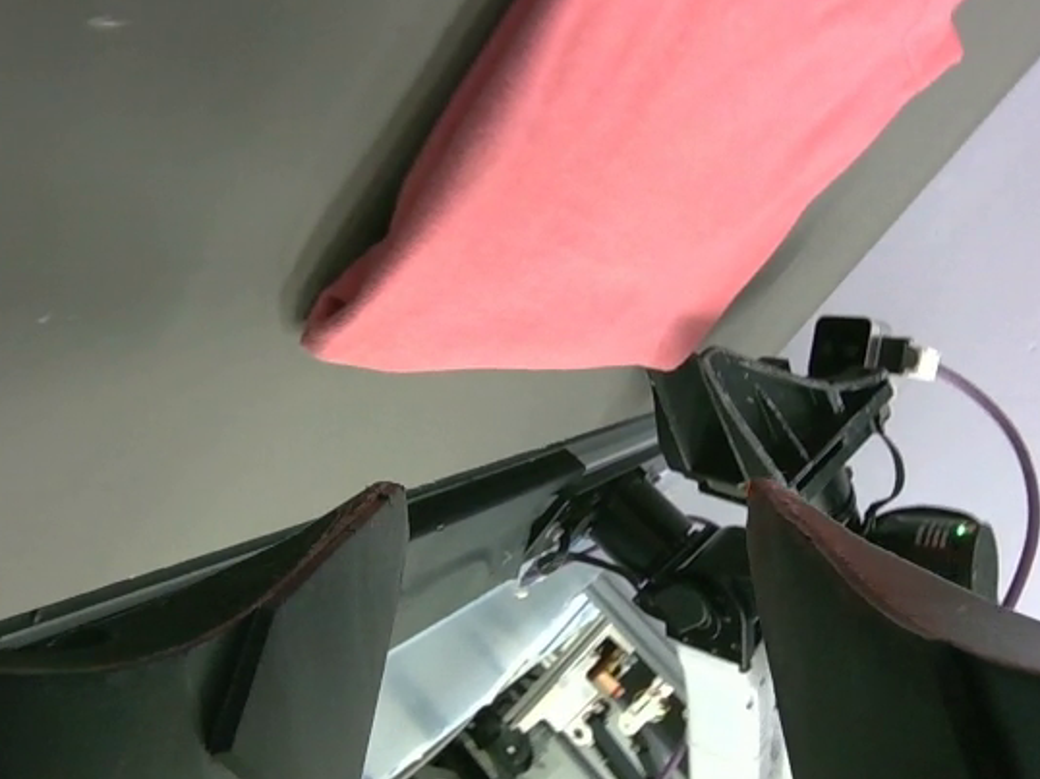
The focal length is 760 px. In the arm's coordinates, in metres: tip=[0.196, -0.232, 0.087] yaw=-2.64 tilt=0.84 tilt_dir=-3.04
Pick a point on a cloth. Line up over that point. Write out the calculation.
Cloth: pixel (671, 87)
Where the gripper would land: (377, 309)
Offset right in the image ≈ 0.096 m
Offset up in the image ≈ -0.002 m
Image right, in the arm's axes = (cos(yaw), sin(yaw)) = (cos(-2.64), sin(-2.64)) = (-0.877, -0.481)
Image up, in the arm's axes = (-sin(yaw), cos(yaw)) = (0.481, -0.877)
Move = offset right * image right + offset up * image up = 0.096 * (-0.877, -0.481) + (-0.002) * (0.481, -0.877) = (-0.085, -0.044) m
Goal = tip + move = (0.196, -0.232) + (-0.085, -0.044) = (0.111, -0.276) m
Distance to move = sqrt((-0.085)^2 + (-0.044)^2) = 0.096 m
Lined up already (within 0.02 m)? 0.096 >= 0.02, so no
